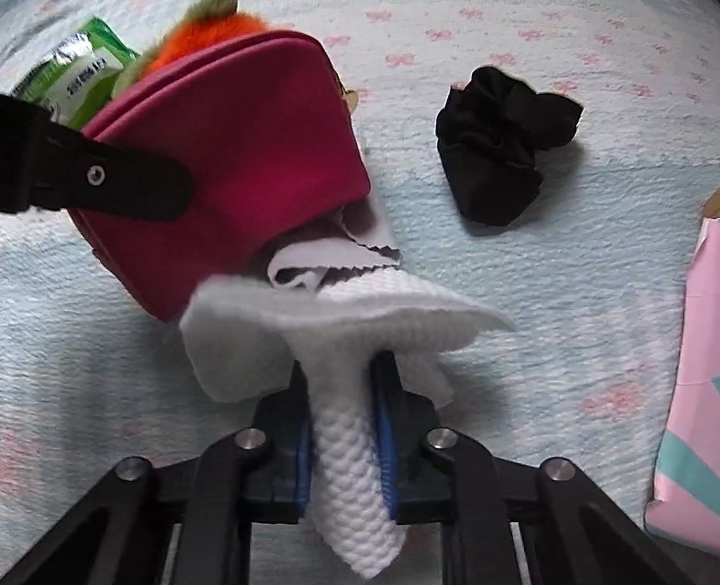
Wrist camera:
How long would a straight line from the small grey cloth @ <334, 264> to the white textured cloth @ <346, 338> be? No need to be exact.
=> 3 cm
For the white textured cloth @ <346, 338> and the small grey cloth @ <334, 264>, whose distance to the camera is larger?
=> the small grey cloth
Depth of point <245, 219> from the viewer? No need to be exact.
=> 12 cm
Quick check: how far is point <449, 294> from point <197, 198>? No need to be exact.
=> 8 cm
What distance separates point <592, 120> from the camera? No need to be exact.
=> 17 cm
